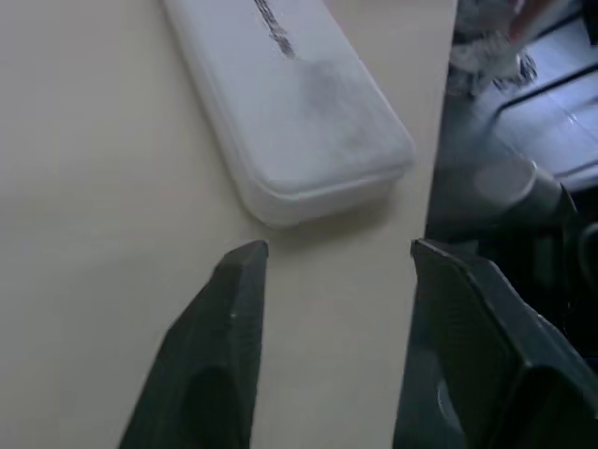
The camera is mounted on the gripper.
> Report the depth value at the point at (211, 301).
69 mm
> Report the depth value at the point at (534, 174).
430 mm
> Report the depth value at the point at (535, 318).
63 mm
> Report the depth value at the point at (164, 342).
65 mm
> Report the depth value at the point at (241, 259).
81 mm
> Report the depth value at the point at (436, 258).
86 mm
